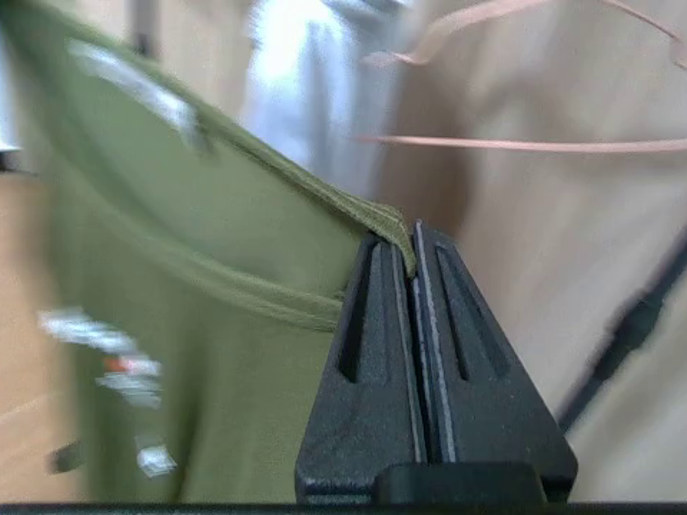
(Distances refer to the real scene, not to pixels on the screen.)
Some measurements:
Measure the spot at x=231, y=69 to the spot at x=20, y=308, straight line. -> 36.3 in
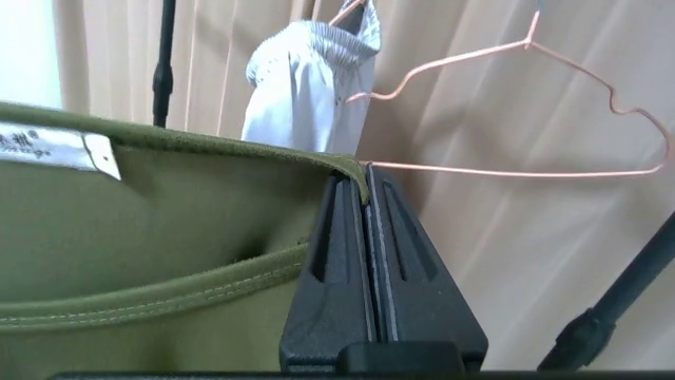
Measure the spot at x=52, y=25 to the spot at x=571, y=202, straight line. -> 58.8 in
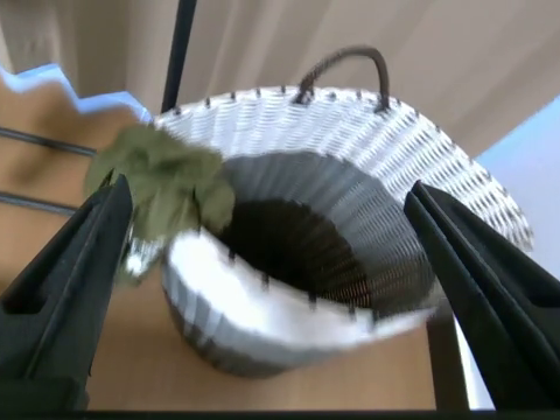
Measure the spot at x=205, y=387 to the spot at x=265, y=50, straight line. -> 27.1 in
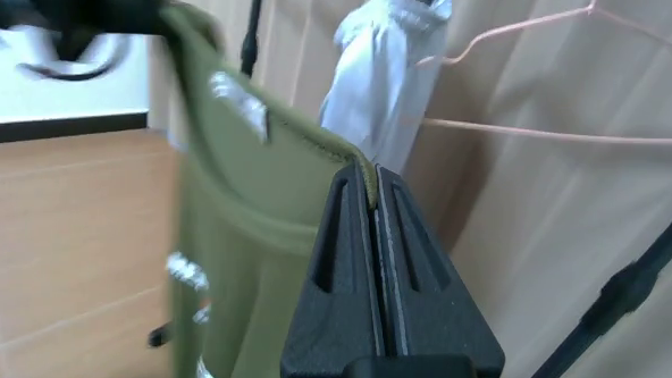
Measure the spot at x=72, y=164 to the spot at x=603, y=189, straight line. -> 73.2 in
